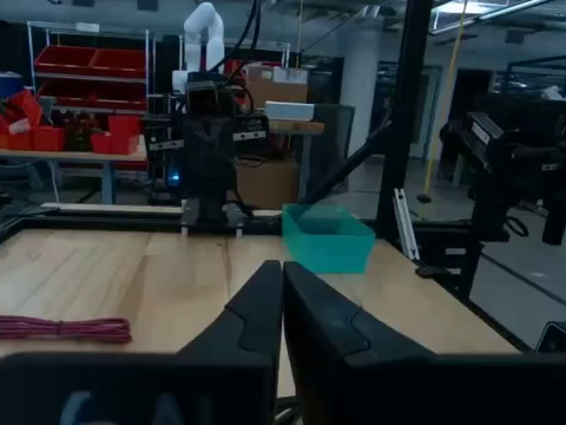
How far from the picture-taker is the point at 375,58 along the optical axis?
16.124 feet

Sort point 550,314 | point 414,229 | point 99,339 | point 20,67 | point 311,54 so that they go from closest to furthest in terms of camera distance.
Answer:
point 99,339
point 414,229
point 550,314
point 20,67
point 311,54

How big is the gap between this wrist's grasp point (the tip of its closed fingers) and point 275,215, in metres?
0.768

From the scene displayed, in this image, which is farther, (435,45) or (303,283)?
(435,45)

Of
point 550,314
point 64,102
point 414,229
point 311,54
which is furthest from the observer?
point 311,54

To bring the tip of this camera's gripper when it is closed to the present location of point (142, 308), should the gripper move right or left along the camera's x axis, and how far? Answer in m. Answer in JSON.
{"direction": "left", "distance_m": 0.187}

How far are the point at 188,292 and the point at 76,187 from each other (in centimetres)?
347.7

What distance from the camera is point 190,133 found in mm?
556

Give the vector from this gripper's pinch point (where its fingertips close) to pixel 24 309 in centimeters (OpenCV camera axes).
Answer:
(-33.0, 10.4, 34.7)

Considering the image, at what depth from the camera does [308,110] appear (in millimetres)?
2555

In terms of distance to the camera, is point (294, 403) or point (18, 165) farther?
point (18, 165)

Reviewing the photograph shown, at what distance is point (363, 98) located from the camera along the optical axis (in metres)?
4.966

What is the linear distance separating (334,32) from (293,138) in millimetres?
2666

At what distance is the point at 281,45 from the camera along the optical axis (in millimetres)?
4721

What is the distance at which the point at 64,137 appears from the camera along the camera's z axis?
2078 mm

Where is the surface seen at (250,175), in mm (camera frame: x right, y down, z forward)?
(-234, -263, 2712)

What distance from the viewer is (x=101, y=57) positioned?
3451 millimetres

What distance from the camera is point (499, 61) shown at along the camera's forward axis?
5.171 metres

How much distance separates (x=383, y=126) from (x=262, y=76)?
84.20 inches

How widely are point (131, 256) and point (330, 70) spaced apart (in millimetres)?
4742

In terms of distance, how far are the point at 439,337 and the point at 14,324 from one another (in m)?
0.505

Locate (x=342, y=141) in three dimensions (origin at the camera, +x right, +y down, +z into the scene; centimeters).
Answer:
(51.0, -61.8, 337.3)

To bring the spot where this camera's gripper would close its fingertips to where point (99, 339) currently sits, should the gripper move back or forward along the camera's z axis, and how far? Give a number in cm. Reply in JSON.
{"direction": "forward", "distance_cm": 30.0}

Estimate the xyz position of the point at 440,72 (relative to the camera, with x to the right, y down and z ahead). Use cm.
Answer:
(198.2, -176.8, 499.9)

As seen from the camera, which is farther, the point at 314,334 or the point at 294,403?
the point at 294,403

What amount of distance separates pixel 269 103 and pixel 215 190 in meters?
1.848

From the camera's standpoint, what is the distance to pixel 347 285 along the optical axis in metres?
0.615
